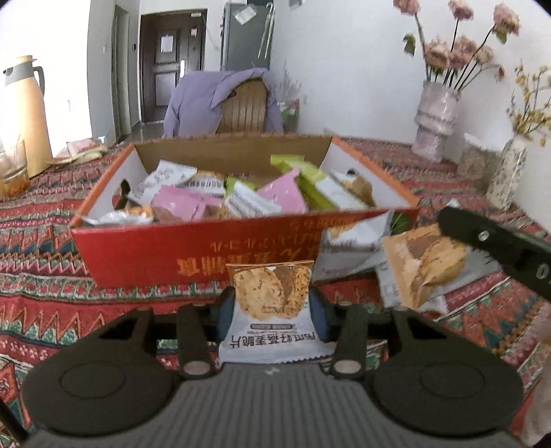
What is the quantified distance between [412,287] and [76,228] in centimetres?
25.1

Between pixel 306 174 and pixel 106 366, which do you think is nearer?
pixel 106 366

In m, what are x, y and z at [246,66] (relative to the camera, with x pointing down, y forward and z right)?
(-1.920, 2.579, -0.315)

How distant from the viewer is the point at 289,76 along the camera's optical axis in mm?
2081

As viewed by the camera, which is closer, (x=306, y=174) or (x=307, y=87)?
(x=306, y=174)

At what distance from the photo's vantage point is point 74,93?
68.53 inches

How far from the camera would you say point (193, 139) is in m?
0.36

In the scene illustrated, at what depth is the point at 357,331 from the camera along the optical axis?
0.258ft

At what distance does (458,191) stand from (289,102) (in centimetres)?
184.0

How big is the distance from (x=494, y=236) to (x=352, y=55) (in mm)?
1444

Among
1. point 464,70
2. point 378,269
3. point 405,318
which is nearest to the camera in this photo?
point 405,318

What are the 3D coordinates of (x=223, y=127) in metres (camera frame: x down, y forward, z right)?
(-0.484, 1.139, -0.234)

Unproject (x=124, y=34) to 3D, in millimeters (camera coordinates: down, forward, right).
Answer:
(-2888, 2497, -2205)

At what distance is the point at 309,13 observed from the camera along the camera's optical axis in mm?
1457

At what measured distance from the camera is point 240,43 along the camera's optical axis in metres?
2.38

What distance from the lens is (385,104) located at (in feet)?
3.27

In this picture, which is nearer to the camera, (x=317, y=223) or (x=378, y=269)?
(x=317, y=223)

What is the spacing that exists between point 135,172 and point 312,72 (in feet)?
5.78

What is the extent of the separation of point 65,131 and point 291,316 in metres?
3.03

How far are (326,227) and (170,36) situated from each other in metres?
4.87

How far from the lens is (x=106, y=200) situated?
0.23 m

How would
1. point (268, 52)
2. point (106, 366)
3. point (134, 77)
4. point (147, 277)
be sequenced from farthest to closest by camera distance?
1. point (134, 77)
2. point (268, 52)
3. point (147, 277)
4. point (106, 366)

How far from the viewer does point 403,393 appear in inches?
1.76
